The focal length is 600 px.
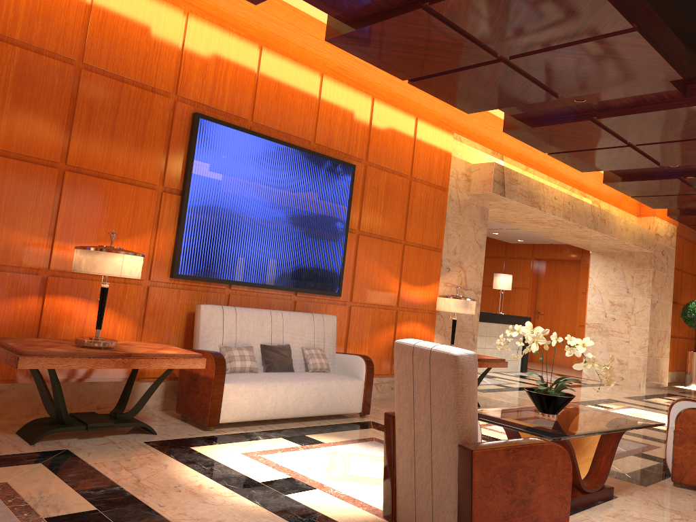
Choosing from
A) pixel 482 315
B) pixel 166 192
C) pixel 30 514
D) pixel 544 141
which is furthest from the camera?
pixel 482 315

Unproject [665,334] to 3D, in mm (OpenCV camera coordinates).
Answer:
(6799, 2093, 12886)

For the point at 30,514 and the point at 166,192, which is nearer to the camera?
the point at 30,514

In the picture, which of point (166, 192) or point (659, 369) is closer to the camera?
point (166, 192)

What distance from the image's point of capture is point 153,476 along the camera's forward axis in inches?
135

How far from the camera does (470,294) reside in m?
8.36

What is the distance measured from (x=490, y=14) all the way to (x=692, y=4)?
2513 millimetres

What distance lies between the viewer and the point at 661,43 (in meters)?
4.74

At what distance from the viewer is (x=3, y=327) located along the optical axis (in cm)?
425

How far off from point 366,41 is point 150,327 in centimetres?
300

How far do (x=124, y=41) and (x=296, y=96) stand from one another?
70.9 inches

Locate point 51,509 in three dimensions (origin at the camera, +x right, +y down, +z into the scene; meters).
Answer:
(-1.38, 1.27, 2.81)

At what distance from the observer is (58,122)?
14.7ft

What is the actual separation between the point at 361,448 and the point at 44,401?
7.48 feet

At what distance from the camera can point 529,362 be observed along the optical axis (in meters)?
15.4

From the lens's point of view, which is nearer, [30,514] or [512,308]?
[30,514]

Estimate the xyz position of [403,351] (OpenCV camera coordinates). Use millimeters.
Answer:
(271, 559, 2951)

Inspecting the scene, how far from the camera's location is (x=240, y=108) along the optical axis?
18.5ft

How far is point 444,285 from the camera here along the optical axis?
794 cm

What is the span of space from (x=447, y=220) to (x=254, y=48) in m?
3.52

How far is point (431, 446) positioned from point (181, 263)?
311cm

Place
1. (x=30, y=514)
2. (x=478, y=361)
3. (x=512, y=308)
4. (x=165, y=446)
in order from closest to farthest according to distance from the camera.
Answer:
1. (x=30, y=514)
2. (x=165, y=446)
3. (x=478, y=361)
4. (x=512, y=308)

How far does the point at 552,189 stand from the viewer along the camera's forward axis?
9.29m
